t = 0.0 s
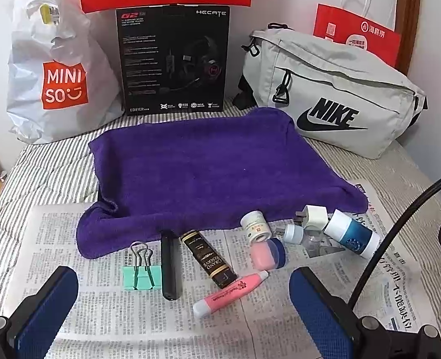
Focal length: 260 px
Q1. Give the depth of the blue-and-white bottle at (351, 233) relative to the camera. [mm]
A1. 287 millimetres.

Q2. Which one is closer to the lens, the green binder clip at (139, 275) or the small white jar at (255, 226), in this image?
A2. The green binder clip.

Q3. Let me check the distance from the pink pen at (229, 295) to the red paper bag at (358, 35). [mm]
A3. 598 millimetres.

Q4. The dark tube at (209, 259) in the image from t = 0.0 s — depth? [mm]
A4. 268 millimetres.

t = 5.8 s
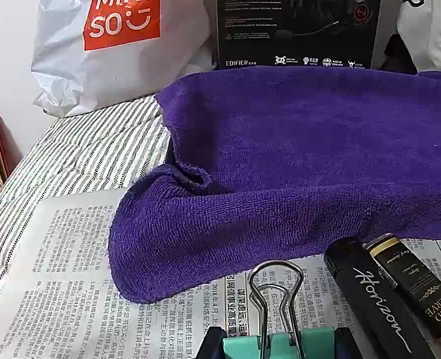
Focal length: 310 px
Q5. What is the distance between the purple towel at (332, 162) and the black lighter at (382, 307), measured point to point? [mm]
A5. 117 millimetres.

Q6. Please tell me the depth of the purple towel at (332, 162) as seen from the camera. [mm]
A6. 203 millimetres.

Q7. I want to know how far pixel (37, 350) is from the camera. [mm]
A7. 116 millimetres.

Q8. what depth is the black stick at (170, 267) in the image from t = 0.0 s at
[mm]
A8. 247 millimetres.

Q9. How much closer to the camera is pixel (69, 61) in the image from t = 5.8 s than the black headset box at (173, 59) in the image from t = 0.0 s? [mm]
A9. 130 millimetres.

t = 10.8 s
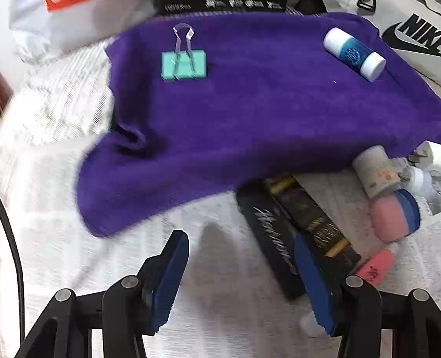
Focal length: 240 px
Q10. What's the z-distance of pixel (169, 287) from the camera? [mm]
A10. 86 millimetres.

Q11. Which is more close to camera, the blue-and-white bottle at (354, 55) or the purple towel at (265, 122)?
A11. The purple towel.

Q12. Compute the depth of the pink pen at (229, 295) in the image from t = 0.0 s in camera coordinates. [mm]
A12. 235 millimetres.

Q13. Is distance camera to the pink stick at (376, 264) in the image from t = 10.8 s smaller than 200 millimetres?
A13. Yes.

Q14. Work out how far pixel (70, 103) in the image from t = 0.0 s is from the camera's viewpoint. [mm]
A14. 374 millimetres.

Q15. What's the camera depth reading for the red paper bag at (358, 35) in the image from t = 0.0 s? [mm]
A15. 461 millimetres.

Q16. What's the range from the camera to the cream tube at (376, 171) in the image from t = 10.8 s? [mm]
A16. 141 millimetres.

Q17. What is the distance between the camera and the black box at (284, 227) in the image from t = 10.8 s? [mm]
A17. 137 millimetres.

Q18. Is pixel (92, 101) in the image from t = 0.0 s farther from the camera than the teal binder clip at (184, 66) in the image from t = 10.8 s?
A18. Yes.

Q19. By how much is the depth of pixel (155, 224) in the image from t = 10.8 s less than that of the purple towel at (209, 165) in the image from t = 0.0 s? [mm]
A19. 246 millimetres.

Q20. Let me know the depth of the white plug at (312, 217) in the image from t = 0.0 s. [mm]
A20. 308 millimetres.

